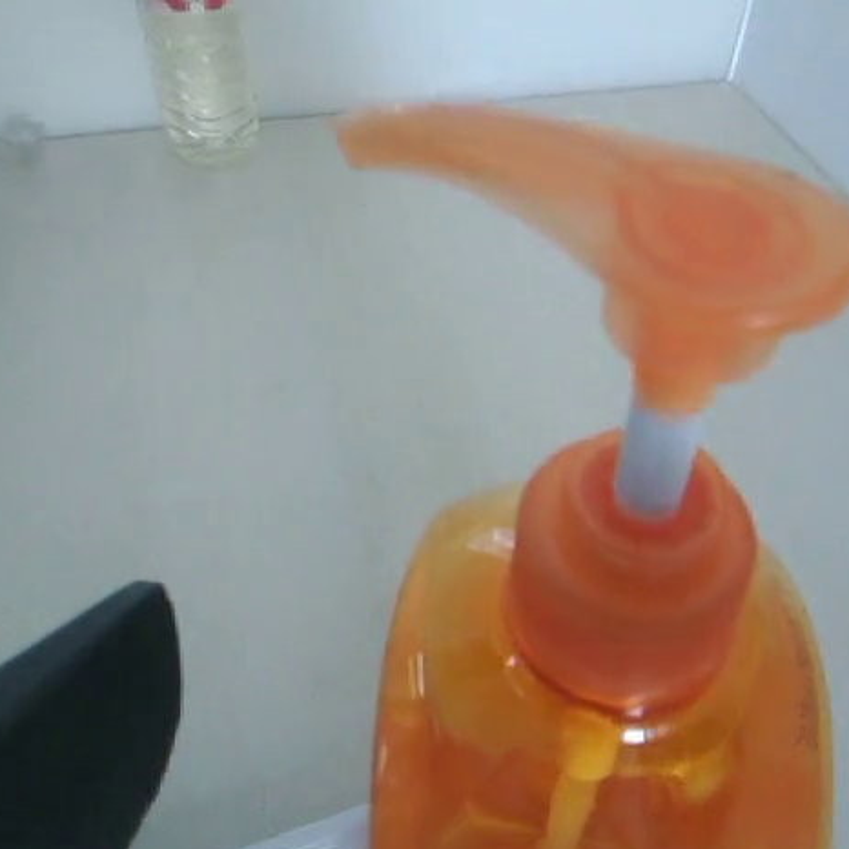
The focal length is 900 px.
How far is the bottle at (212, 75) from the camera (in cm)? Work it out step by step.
Physical size ≈ 5.7 cm
Opposite edges: (157, 86), (246, 69)
Apparent size = √((246 − 157)² + (86 − 69)²) = 91 px
Depth = focal length × physical size ÷ apparent size = 900 × 5.7 ÷ 91 = 56.4 cm
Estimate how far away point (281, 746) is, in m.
0.342
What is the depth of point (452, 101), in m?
0.708
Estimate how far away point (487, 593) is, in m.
0.144
